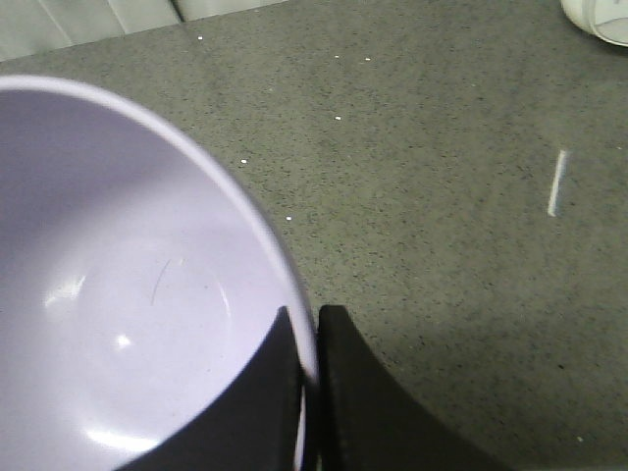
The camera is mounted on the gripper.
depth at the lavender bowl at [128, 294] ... 0.163 m
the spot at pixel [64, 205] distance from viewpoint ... 0.154 m
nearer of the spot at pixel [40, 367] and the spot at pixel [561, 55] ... The spot at pixel [40, 367]
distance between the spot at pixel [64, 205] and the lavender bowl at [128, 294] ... 0.035 m
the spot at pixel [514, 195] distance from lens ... 0.456 m
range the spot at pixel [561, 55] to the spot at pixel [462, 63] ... 0.104 m
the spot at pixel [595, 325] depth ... 0.376 m
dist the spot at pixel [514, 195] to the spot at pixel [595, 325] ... 0.133 m
